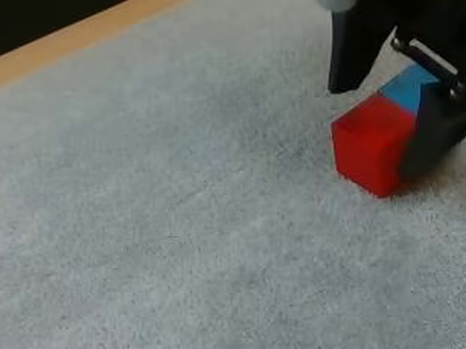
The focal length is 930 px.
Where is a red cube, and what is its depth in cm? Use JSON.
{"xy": [370, 136], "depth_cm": 54.0}
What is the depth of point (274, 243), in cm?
54.4
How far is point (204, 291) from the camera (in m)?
0.522
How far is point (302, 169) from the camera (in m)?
0.587
